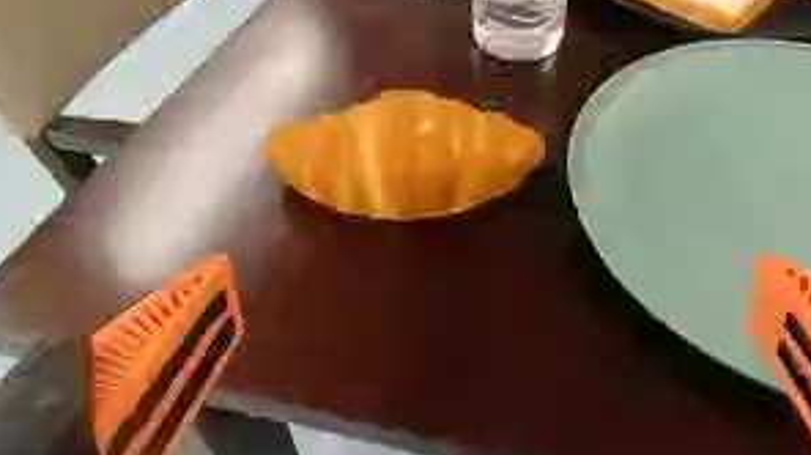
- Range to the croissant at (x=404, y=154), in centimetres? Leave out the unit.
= 31.2
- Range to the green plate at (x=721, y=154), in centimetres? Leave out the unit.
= 35.6
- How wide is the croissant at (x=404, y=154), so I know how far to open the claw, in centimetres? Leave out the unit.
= 6.4
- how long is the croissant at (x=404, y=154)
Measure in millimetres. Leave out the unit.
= 140
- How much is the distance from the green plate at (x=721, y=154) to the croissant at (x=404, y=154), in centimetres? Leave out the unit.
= 17.3
